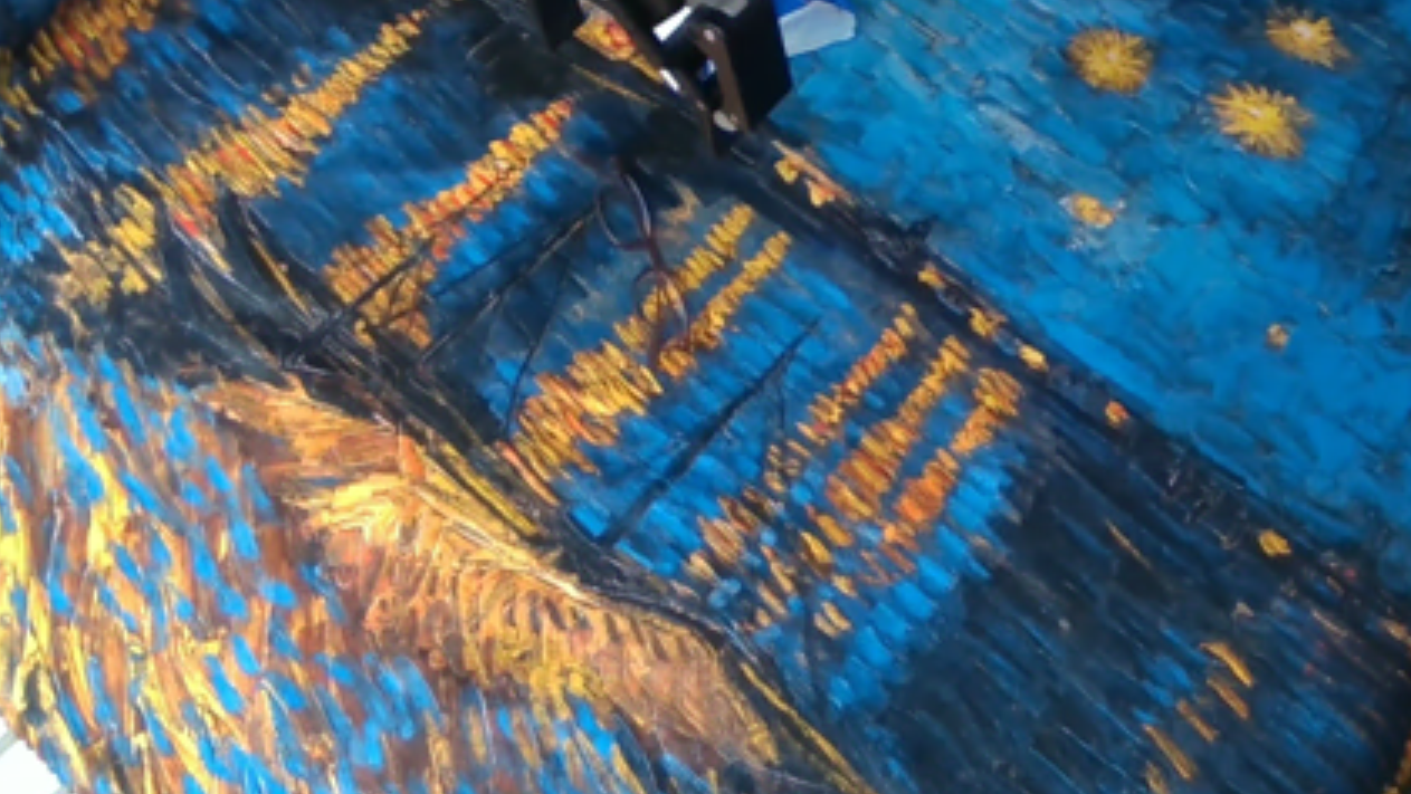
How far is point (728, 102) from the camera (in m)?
0.573
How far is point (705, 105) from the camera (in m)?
0.590
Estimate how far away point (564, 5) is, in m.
0.648
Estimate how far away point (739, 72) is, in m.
0.557
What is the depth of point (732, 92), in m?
0.565
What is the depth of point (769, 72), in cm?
58.1
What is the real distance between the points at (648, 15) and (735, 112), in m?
0.047
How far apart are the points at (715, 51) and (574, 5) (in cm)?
13.2
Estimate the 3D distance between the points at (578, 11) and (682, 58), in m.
0.103
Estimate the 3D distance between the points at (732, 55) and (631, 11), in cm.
4.5
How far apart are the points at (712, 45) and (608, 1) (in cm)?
4.5
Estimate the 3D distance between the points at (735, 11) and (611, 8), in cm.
5.2
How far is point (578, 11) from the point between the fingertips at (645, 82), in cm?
4.4
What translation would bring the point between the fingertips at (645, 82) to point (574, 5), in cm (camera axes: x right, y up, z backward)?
-3.1, 3.3, -0.5
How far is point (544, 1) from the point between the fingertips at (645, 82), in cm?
5.2
